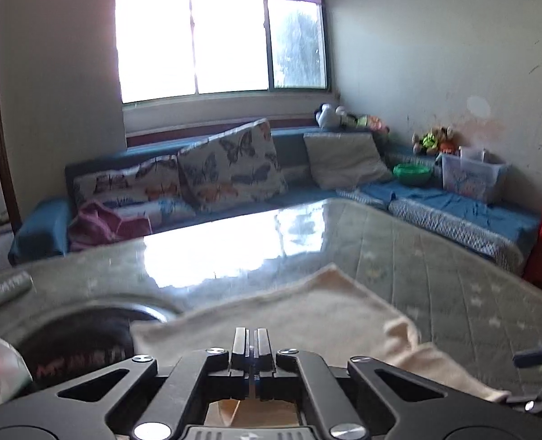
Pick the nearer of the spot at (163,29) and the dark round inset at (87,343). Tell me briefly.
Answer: The closer one is the dark round inset at (87,343).
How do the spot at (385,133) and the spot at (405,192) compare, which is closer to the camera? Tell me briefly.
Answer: The spot at (405,192) is in front.
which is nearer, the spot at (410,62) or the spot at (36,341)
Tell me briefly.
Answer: the spot at (36,341)
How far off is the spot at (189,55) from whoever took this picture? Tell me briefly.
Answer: 2.59 m from the camera.
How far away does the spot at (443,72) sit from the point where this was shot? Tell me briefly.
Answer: 2.06 m.
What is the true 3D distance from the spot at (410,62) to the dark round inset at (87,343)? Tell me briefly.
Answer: I get 2.76 m.
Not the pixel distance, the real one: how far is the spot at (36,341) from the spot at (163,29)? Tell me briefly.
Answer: Best guess: 2.81 m.
